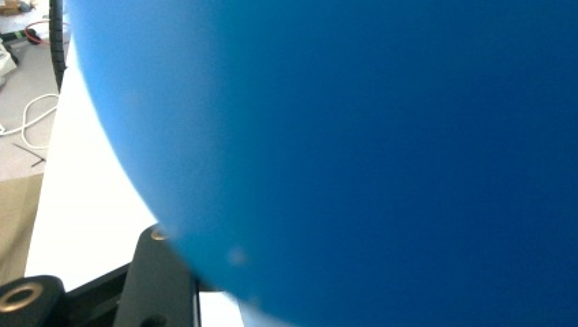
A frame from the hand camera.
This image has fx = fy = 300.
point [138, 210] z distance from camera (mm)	192
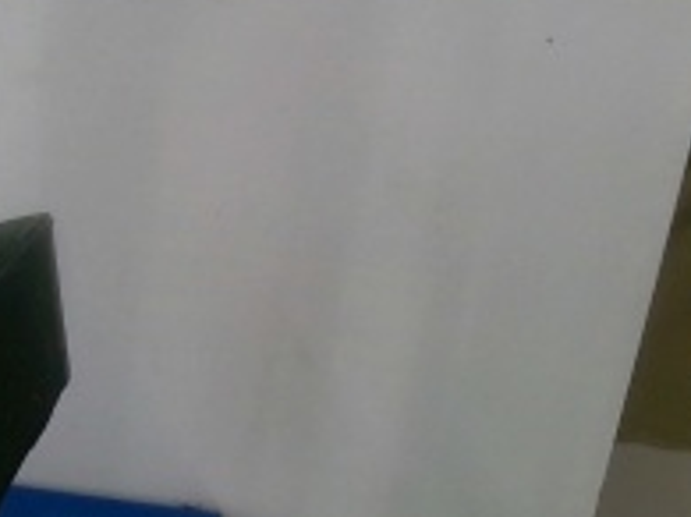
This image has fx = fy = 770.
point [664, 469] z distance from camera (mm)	512
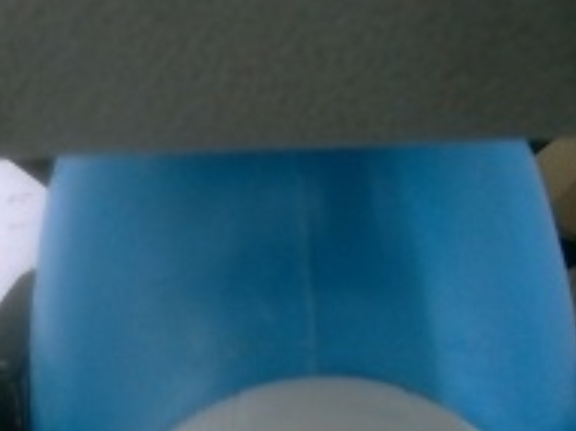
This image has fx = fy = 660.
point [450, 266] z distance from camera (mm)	71
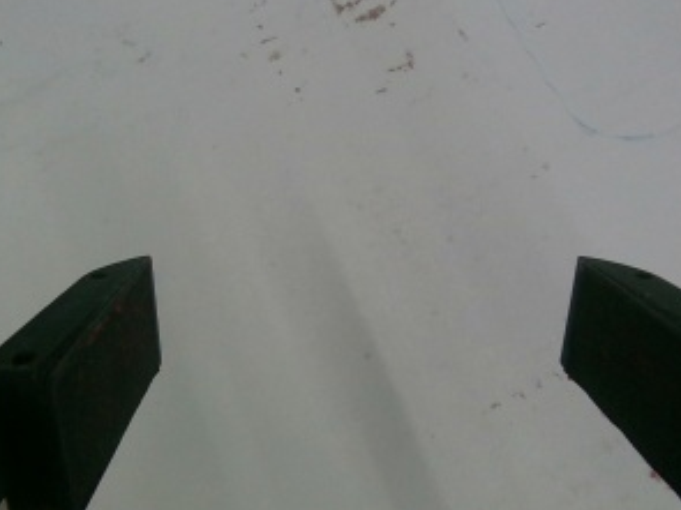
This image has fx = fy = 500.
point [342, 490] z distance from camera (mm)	206
